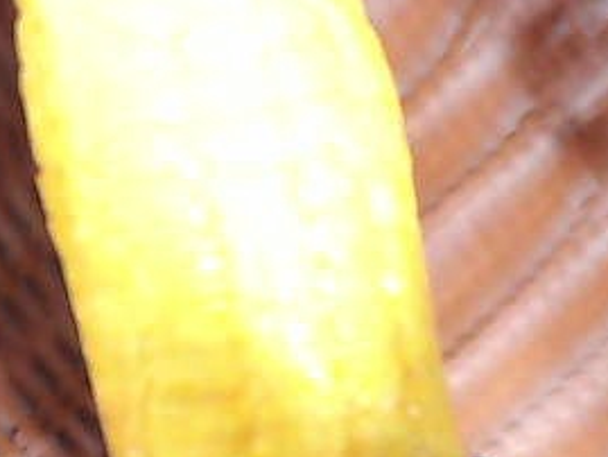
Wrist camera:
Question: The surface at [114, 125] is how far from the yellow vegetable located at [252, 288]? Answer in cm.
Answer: 2.0 cm

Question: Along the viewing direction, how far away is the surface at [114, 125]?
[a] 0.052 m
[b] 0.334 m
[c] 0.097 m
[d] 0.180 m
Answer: [c] 0.097 m

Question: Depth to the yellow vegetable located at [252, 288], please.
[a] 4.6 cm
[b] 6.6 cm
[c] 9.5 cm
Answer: [c] 9.5 cm

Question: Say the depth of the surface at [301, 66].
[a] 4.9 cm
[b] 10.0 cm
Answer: [b] 10.0 cm

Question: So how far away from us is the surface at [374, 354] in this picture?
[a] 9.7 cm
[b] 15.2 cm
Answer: [a] 9.7 cm

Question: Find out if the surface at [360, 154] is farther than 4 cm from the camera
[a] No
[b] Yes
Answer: [b] Yes

